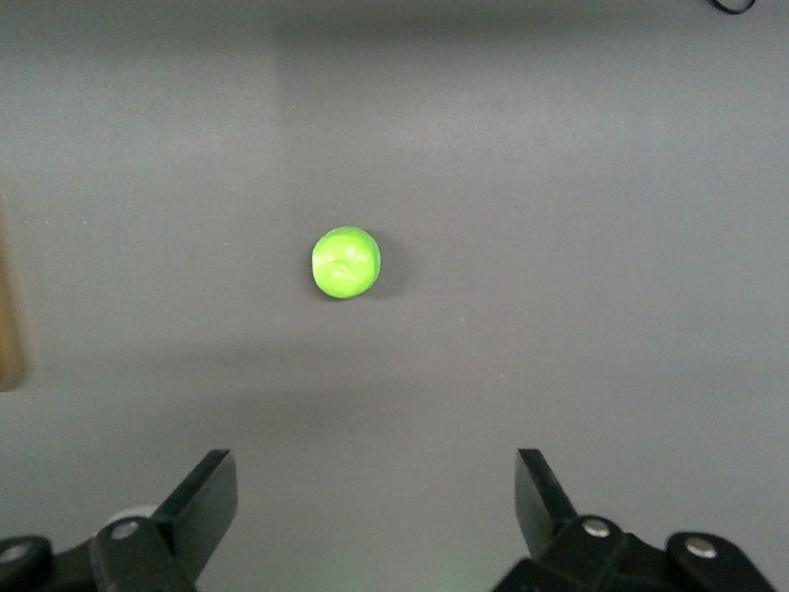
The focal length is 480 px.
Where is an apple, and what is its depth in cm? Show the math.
Position in the image: (345, 262)
Edge pixels: (341, 227), (351, 298)
Span in the image = sqrt((351 - 341)^2 + (298 - 227)^2) = 72 px
Physical span: about 7.6 cm
Distance from the camera = focal length * physical span / span in the image = 480 * 7.6 / 72 = 50.7 cm
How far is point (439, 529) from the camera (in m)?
0.636
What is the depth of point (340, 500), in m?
0.626
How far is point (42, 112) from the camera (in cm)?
52.6
